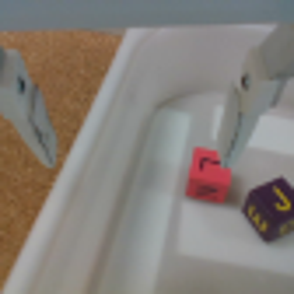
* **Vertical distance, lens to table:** 12.1 inches
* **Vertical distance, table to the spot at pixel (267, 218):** 1.5 inches
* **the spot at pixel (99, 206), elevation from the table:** 1.5 inches
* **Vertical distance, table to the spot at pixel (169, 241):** 0.0 inches
